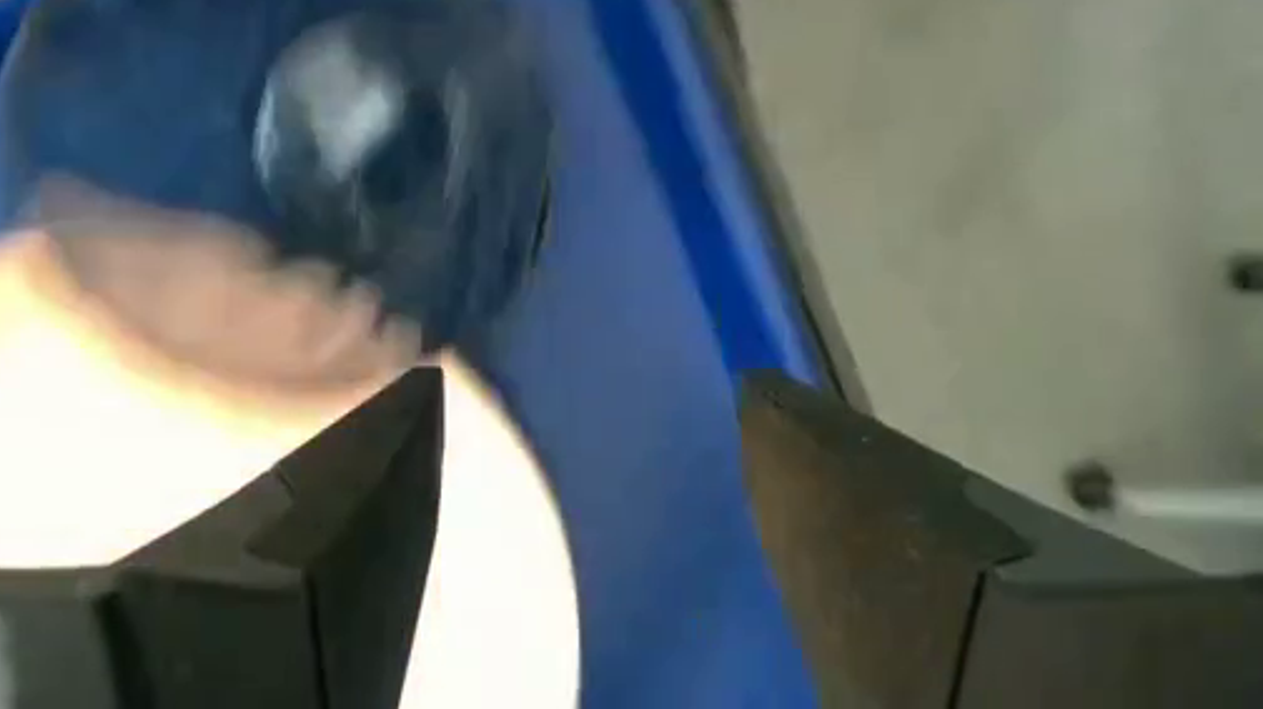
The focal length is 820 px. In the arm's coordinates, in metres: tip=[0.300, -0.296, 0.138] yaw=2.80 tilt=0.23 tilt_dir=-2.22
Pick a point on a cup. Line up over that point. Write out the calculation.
Cup: pixel (284, 136)
Going straight down, the gripper lands at: (528, 265)
Offset right in the picture ≈ -0.070 m
Offset up in the picture ≈ 0.040 m
Picture right, in the arm's axes = (cos(yaw), sin(yaw)) = (cos(2.80), sin(2.80)) = (-0.942, 0.335)
Picture up, in the arm's axes = (-sin(yaw), cos(yaw)) = (-0.335, -0.942)
Move = offset right × picture right + offset up × picture up = -0.070 × (-0.942, 0.335) + 0.040 × (-0.335, -0.942) = (0.053, -0.061) m
New position = tip + move = (0.300, -0.296) + (0.053, -0.061) = (0.353, -0.357) m
Length of the move = √(0.053² + (-0.061)²) = 0.081 m
Lined up before moving (within 0.02 m)? 0.081 ≥ 0.02, so no
